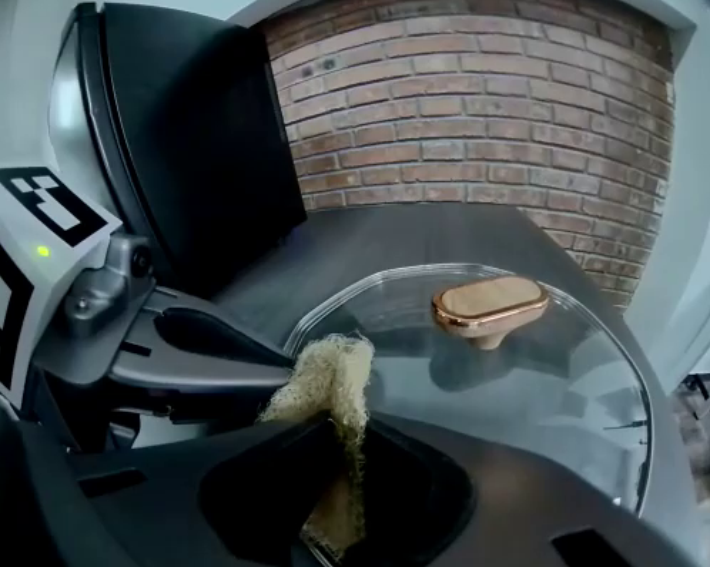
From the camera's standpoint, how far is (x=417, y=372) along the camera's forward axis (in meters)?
0.153

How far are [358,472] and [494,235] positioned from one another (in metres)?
0.419

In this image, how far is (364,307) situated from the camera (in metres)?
0.234

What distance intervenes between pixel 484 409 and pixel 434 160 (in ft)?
2.044

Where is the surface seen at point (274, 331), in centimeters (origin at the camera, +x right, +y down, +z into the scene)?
(-8.9, 5.2, 22.3)

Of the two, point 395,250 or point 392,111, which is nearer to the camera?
point 395,250

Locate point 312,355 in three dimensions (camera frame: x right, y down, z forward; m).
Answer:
(-0.024, 0.042, 0.119)

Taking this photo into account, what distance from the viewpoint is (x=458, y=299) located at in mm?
113

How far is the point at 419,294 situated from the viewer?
0.240m

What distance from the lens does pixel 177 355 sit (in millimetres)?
79

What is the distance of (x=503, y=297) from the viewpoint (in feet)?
0.355

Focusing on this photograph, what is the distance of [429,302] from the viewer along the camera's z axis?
224 mm

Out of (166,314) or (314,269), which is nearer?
(166,314)

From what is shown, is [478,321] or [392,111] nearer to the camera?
[478,321]

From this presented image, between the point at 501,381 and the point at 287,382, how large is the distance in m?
0.149

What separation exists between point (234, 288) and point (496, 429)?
0.376m

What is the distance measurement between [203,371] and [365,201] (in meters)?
0.675

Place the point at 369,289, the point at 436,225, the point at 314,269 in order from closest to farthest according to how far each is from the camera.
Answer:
the point at 369,289, the point at 314,269, the point at 436,225

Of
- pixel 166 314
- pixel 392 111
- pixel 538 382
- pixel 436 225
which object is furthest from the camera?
pixel 392 111

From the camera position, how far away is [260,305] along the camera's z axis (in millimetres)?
272

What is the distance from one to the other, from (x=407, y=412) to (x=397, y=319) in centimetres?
9.6

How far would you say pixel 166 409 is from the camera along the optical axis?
6.8 cm

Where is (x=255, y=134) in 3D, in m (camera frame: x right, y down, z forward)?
(-0.186, -0.291, 0.352)
